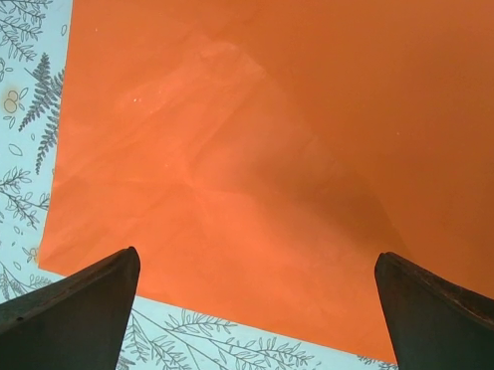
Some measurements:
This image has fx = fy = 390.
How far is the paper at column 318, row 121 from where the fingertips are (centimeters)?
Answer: ~9.3 centimeters
